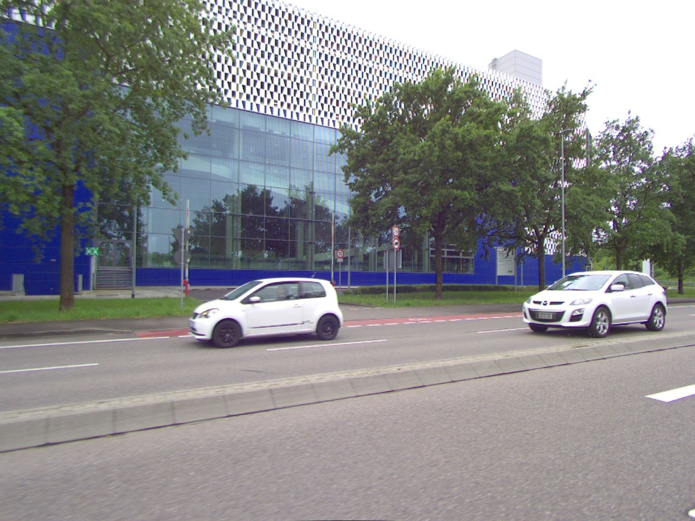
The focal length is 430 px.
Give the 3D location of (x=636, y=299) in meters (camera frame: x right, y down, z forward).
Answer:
(7.67, 1.00, 11.32)

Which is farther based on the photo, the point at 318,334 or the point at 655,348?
the point at 318,334

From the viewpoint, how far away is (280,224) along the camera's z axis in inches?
2370

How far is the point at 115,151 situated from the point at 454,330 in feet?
46.5

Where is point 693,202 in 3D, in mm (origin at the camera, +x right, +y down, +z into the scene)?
(32918, -5244, 40551)

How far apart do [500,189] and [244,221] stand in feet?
138

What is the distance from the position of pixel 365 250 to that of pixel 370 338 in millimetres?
59854

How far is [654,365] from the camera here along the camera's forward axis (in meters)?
6.71

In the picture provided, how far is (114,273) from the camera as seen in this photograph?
34057 millimetres

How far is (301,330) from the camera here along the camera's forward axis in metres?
10.1

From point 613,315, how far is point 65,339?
13246mm

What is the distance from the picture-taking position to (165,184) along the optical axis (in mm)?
17535

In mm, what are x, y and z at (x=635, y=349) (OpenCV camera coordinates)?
(5409, 1601, 8001)

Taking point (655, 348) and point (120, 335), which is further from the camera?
point (120, 335)

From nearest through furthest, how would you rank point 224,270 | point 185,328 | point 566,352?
point 566,352 → point 185,328 → point 224,270

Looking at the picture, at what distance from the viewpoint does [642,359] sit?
7.16 metres

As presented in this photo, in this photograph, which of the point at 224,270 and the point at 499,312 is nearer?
the point at 499,312

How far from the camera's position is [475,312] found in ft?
58.0

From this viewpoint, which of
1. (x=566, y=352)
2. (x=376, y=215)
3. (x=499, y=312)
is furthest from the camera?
(x=376, y=215)

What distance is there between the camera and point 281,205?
65.3 m

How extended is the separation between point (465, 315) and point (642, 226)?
109 feet

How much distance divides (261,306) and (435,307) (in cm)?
1190

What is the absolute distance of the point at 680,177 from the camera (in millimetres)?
38037
